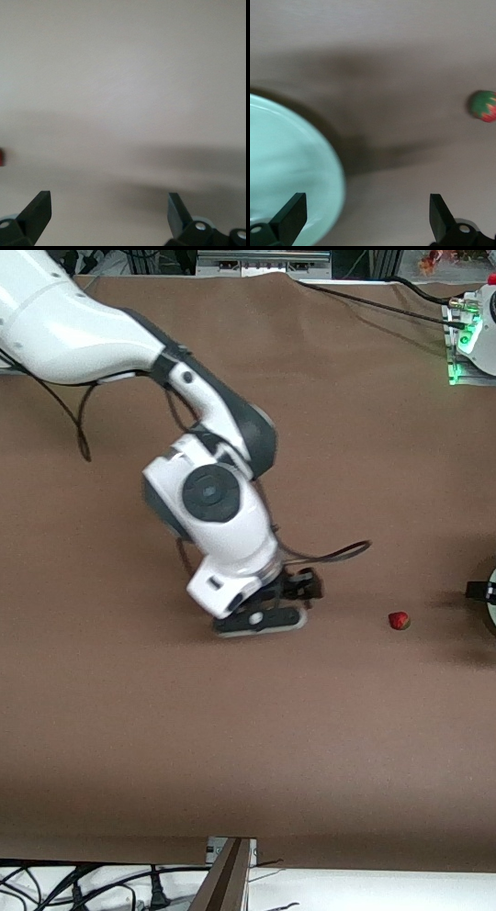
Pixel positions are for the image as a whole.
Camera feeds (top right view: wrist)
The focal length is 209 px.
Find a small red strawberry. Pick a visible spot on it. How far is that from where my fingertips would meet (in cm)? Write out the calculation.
Where the fingertips would meet: at (368, 198), depth ~ 16.4 cm
Small red strawberry: at (488, 105), depth ~ 21.3 cm
Ahead = object depth - fingertip depth = 21.3 - 16.4 = 4.9 cm
Right of the fingertips ~ 11.9 cm
Down from the fingertips ~ -7.6 cm
Distance = sqrt(ahead**2 + right**2 + down**2) = sqrt(4.9**2 + 11.9**2 + (-7.6)**2) = 14.9 cm
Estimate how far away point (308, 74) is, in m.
0.188
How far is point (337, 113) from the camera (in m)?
0.205
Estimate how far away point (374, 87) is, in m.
0.202
